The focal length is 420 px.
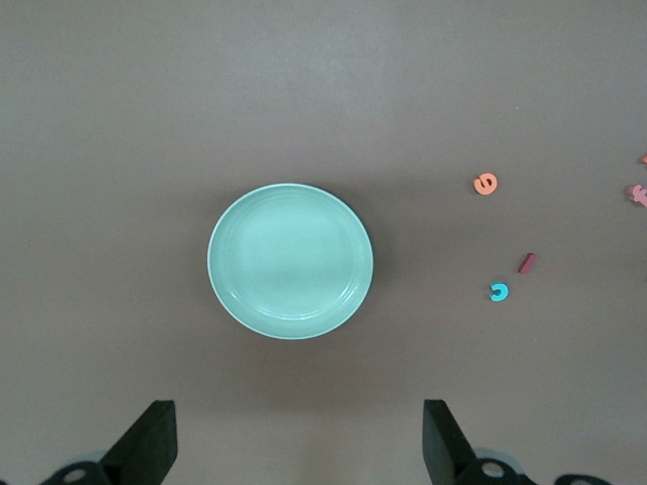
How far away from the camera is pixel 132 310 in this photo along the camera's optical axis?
545mm

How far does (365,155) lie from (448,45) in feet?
0.480

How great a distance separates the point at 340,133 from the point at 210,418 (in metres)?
0.434

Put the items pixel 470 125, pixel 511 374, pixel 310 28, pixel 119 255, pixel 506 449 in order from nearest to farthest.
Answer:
pixel 310 28, pixel 470 125, pixel 119 255, pixel 511 374, pixel 506 449

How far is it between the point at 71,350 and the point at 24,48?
0.372 metres

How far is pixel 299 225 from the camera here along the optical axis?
1.668 feet

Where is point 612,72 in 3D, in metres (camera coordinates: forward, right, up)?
(0.465, 0.324, 0.190)

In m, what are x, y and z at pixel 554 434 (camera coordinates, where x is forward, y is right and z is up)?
(0.606, 0.343, -0.285)

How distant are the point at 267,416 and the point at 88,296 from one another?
292 millimetres

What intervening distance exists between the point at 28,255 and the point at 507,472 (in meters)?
0.593

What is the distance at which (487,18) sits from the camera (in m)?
0.449

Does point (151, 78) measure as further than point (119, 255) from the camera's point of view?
No

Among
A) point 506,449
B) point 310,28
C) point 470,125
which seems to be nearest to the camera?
point 310,28

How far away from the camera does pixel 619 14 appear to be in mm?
449

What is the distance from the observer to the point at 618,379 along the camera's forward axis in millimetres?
579

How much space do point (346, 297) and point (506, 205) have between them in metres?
0.226

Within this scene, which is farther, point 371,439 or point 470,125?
point 371,439

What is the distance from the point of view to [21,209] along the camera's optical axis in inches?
19.92

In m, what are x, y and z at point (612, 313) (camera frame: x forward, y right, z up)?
(0.550, 0.388, -0.096)

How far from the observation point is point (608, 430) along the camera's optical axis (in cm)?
60.5

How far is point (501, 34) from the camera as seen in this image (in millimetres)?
453

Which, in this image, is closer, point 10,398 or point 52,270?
point 52,270

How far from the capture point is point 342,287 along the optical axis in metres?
0.528
